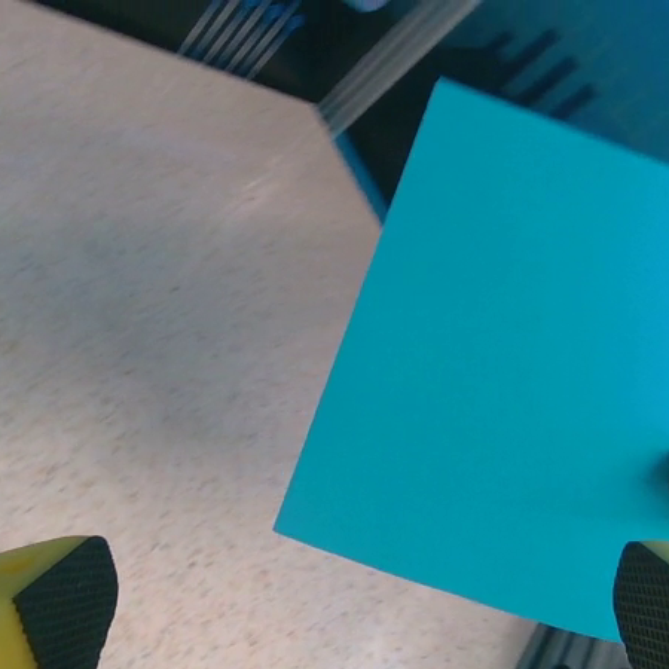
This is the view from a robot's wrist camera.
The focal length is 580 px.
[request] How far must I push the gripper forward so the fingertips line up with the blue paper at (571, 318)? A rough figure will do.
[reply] About 0.10 metres
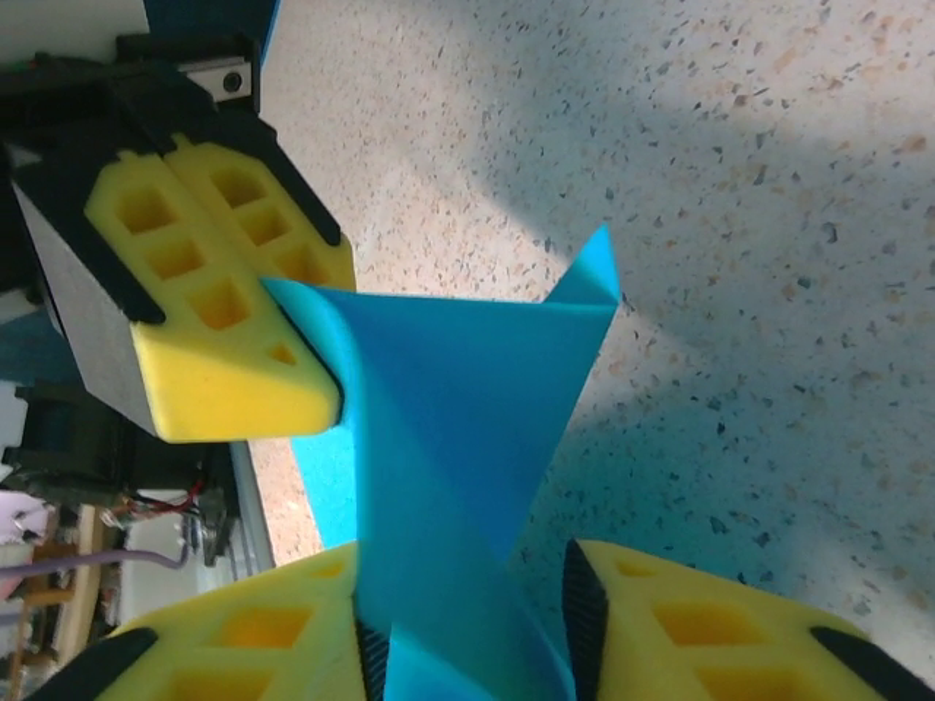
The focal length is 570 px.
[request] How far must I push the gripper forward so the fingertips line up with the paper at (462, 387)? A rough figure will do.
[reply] About 0.02 metres
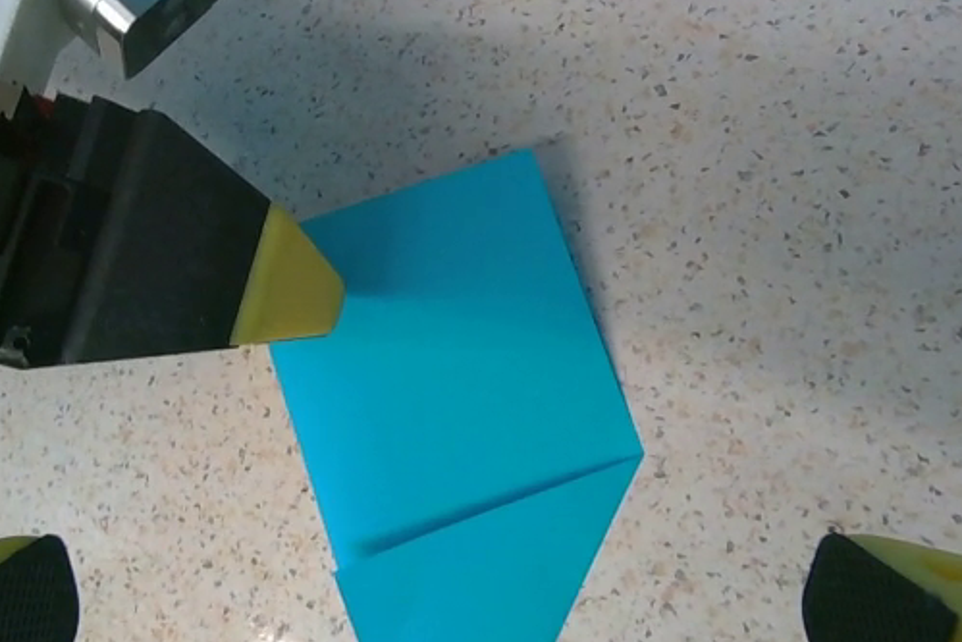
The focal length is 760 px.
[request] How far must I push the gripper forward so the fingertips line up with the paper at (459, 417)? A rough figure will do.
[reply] About 0.14 metres
